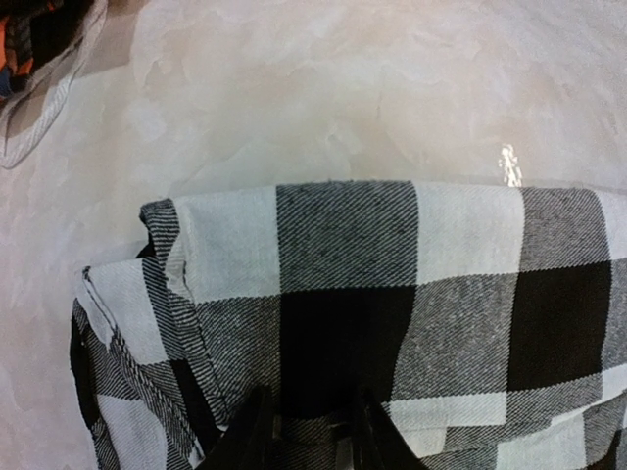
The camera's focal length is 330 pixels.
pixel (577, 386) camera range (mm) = 82
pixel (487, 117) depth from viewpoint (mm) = 117
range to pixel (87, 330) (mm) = 93
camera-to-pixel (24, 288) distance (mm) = 105
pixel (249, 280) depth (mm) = 88
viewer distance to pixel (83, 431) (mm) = 94
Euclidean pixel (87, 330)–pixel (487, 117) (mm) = 170
